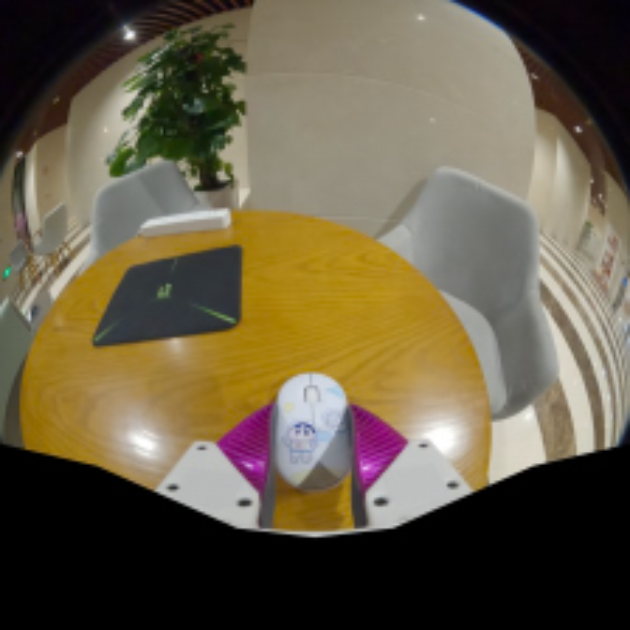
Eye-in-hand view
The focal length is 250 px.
From this vantage point, how far off is pixel x=282, y=203? [cm] 89.5cm
Pixel x=442, y=437 — depth? [cm] 18.7cm
I'd like to know the distance between pixel x=130, y=327 and pixel x=156, y=212. [cm] 94.1cm
What's the depth of pixel x=521, y=369 in this frame? [cm] 50.3cm
If I'm looking through this camera, how far away is pixel x=462, y=406? [cm] 20.8cm
